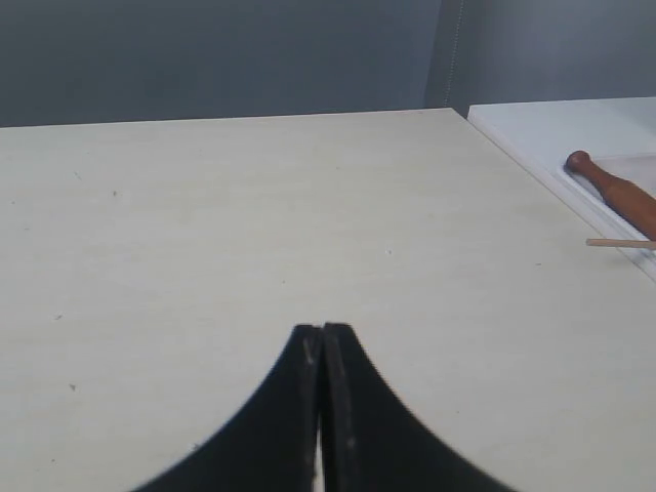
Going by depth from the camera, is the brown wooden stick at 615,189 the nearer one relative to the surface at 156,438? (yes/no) No
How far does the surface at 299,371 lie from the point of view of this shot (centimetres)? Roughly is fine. I'd estimate 9 centimetres.
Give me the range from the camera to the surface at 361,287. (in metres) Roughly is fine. It's about 0.39 metres away.
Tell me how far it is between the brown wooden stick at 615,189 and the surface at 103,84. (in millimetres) It's about 739 millimetres.
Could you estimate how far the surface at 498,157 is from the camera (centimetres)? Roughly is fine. Depth: 59 centimetres.
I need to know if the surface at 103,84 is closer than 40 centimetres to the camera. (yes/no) No
